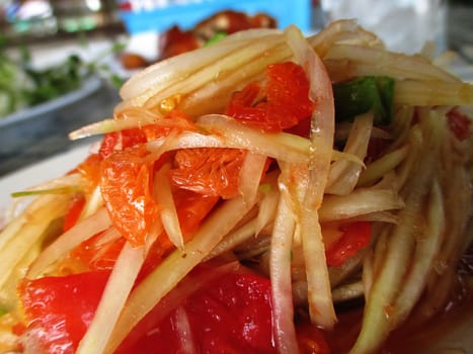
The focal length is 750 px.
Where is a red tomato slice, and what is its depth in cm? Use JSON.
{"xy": [130, 193], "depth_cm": 22.1}
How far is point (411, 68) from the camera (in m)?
0.242
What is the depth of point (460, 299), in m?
0.235
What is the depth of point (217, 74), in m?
0.238
